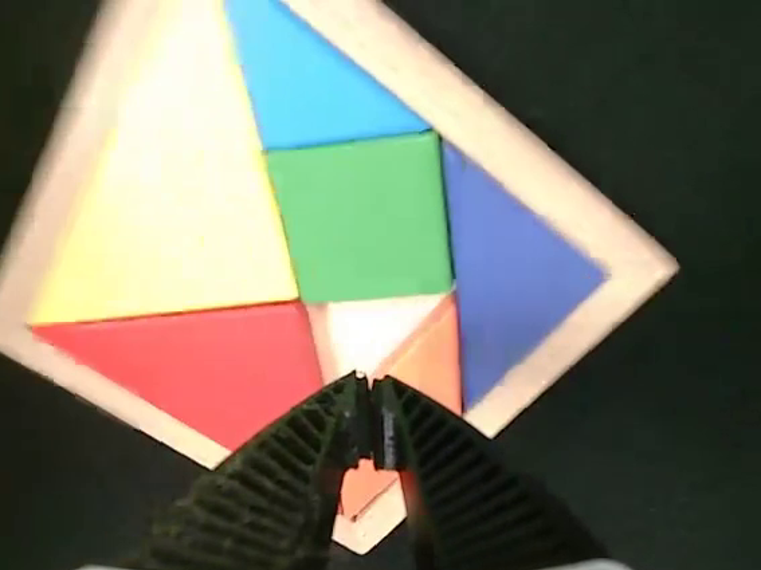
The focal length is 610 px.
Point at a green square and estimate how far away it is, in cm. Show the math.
Location: (360, 201)
Endpoints: (285, 228), (445, 211)
Apparent size = √((445 − 285)² + (228 − 211)²) = 161 px
Real size ≈ 3.8 cm
Distance = focal length × real size ÷ apparent size = 610 × 3.8 ÷ 161 = 14.4 cm
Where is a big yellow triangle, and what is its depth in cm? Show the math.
Location: (175, 231)
Endpoints: (139, 61), (164, 312)
Apparent size = √((164 − 139)² + (312 − 61)²) = 252 px
Real size ≈ 6.0 cm
Distance = focal length × real size ÷ apparent size = 610 × 6.0 ÷ 252 = 14.5 cm
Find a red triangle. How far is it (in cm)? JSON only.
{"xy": [226, 369], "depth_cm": 16.4}
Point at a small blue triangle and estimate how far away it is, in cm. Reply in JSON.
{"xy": [313, 94], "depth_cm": 13.4}
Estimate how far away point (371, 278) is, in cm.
14.9
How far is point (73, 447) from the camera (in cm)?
18.2
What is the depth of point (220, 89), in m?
0.13
